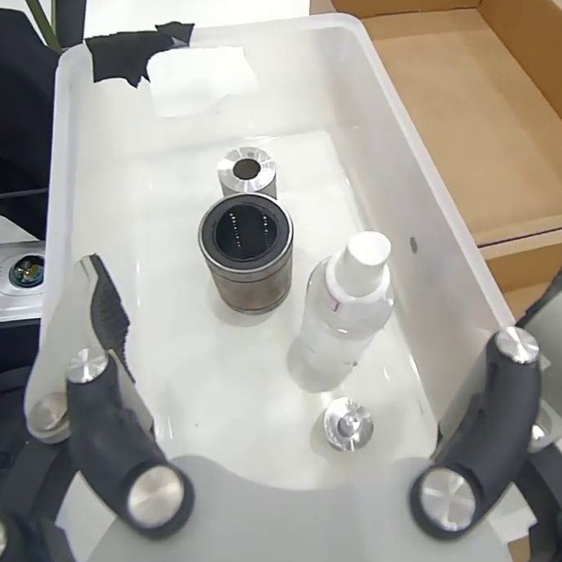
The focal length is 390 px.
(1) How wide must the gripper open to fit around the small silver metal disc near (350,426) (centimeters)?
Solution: Best guess: 3cm.
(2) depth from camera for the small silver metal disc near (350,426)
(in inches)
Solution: Maybe 9in.
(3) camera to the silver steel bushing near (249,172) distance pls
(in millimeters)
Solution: Close to 259mm.
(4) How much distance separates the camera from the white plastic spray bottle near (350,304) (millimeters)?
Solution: Roughly 153mm.
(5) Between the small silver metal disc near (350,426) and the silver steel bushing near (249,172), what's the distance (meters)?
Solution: They're about 0.17m apart.
